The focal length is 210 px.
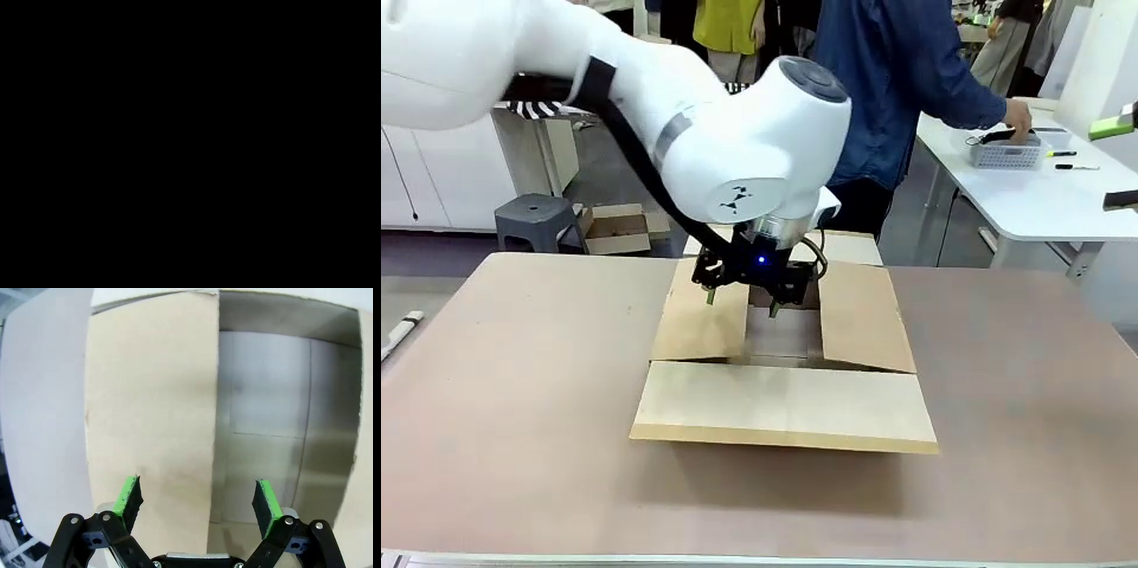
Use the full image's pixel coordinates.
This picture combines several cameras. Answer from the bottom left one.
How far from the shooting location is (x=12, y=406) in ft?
1.062

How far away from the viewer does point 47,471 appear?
1.067ft

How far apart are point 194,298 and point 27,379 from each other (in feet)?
1.167

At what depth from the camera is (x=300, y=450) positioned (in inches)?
8.31

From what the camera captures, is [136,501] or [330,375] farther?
[330,375]

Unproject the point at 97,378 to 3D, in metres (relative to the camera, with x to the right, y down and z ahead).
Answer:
(-0.080, -0.051, 0.163)

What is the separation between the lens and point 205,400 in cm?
14.4

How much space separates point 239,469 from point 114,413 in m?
0.146

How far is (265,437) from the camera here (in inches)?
8.53

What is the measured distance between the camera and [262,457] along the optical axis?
0.222 metres

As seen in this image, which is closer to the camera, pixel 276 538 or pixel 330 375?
pixel 276 538

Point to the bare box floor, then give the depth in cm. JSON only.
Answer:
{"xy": [280, 422], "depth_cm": 21.0}

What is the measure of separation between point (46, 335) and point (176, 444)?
1.085 ft

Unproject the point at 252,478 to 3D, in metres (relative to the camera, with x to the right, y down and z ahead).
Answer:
(0.070, 0.045, 0.229)

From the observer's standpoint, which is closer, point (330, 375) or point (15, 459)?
point (330, 375)

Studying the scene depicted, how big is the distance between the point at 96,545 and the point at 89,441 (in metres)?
0.109

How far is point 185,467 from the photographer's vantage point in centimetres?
15.7

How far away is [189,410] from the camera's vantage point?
14.8 cm
